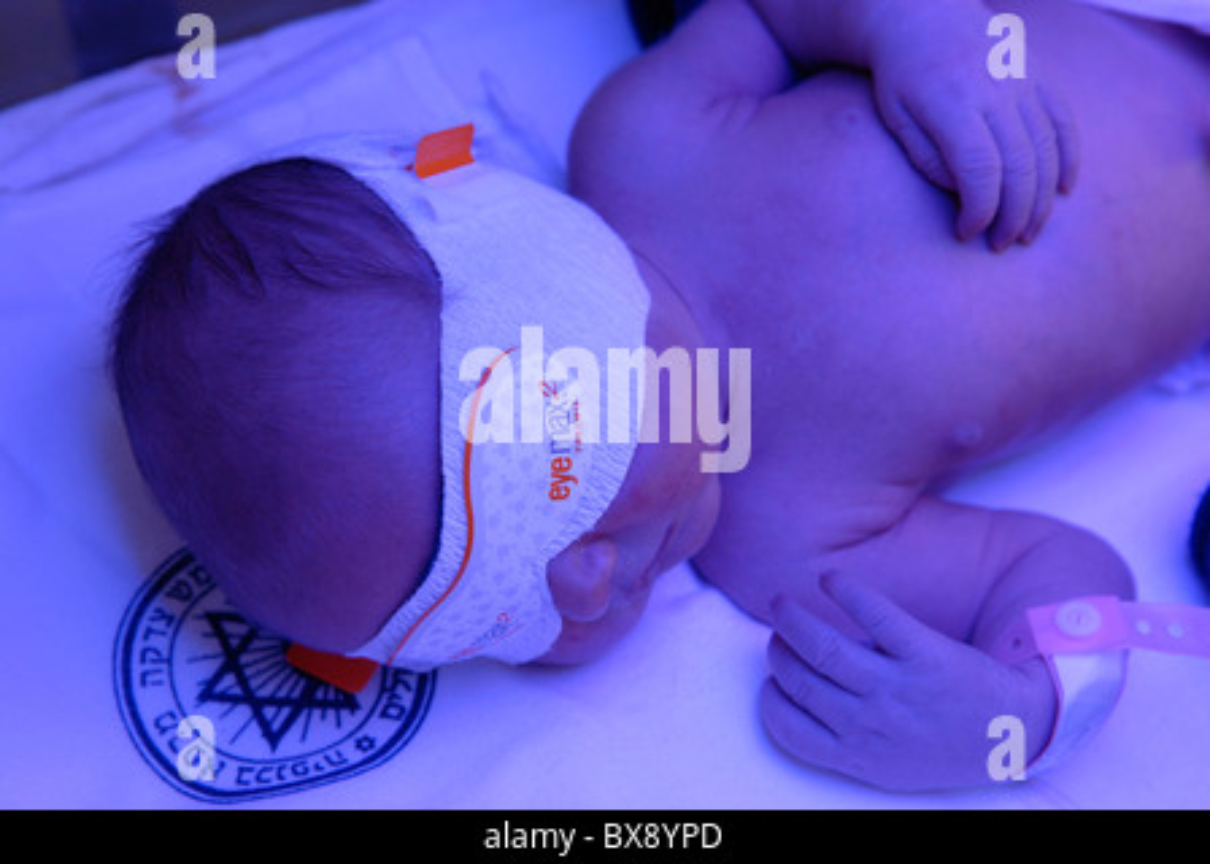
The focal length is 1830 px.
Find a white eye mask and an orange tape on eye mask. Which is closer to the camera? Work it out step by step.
White eye mask: at (514, 409), depth ≈ 38.2 cm
Orange tape on eye mask: at (333, 668), depth ≈ 42.6 cm
Depths: 38.2 < 42.6
Closer to the camera: white eye mask
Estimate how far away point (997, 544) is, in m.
0.451
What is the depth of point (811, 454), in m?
0.449
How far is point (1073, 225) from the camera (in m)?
0.448
